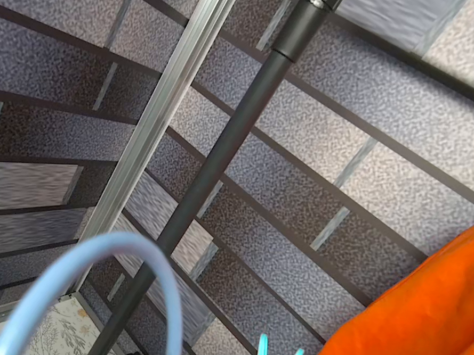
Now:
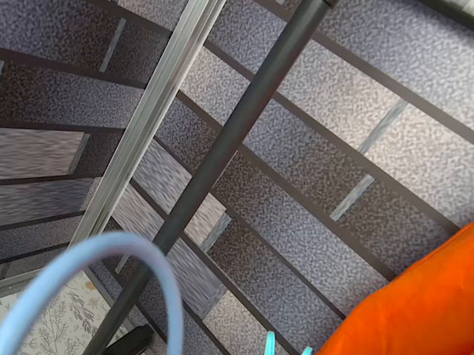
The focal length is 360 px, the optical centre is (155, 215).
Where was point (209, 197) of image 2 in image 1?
[196, 226]
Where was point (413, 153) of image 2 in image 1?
[384, 187]
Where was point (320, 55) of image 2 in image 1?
[297, 96]
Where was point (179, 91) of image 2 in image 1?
[168, 127]
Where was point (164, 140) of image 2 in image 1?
[155, 173]
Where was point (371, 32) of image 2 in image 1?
[342, 77]
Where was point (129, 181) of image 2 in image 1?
[121, 210]
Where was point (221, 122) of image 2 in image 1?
[205, 155]
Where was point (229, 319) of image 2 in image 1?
[217, 346]
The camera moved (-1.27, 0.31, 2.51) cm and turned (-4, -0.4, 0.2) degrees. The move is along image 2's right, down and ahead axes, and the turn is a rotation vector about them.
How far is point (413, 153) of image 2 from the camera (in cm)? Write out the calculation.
Same point in image 1: (384, 187)
Lens distortion: small
Corrected for the turn = (384, 187) rotated by (4, 0.4, -0.2) degrees = (389, 161)
Disparity in x = 389 − 413 = -24 px
Pixels from centre = 389 − 155 = 234 px
Depth = (focal length × move right − pixels from centre × move ahead) / disparity = (360 × (-1.27) − 234 × 2.51) / (-24) = (-457.2 − 587.34) / (-24) = -1044.54 / (-24) = 43.5 cm
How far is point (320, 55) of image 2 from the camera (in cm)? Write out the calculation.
Same point in image 1: (297, 96)
Lens distortion: small, but non-square pixels can throw off triangulation
Depth ≈ 47.5 cm
